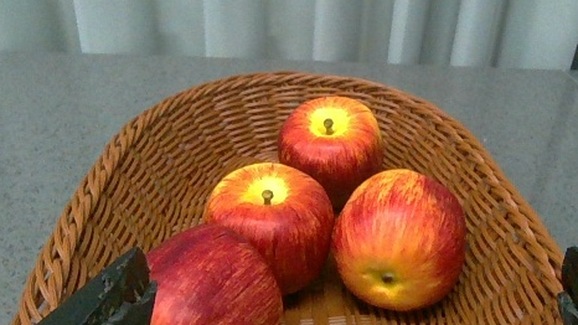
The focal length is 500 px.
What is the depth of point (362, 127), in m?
0.313
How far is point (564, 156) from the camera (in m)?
0.443
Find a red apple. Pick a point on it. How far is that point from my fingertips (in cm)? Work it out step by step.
Where the fingertips would meet: pixel (345, 255), depth ≈ 10.2 cm
Red apple: pixel (271, 202), depth ≈ 25.1 cm
Forward = object depth - fingertip depth = 25.1 - 10.2 = 14.9 cm
Right of the fingertips ≈ -2.5 cm
Down from the fingertips ≈ 0.5 cm
Straight-line distance = √(forward² + right² + down²) = √(14.9² + (-2.5)² + 0.5²) = 15.1 cm
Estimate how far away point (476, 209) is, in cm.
28.7
